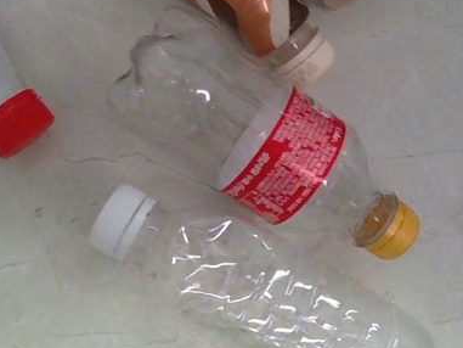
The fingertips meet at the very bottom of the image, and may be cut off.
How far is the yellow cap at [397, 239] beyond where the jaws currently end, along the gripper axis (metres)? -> Still 0.120 metres.
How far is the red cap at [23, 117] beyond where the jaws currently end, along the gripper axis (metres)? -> Still 0.120 metres.
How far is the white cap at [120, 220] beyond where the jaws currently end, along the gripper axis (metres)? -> Still 0.100 metres.
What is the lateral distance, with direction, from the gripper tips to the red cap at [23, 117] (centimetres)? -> Looks like 8.4 centimetres left.
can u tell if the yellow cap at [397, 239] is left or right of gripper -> The yellow cap at [397, 239]? right.
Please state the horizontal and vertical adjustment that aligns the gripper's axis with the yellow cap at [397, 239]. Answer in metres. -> Move 0.084 metres right and 0.063 metres down.
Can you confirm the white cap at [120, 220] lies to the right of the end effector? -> No
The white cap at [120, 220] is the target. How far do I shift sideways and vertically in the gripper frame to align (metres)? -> It's 0.043 metres left and 0.039 metres down in the gripper's frame.
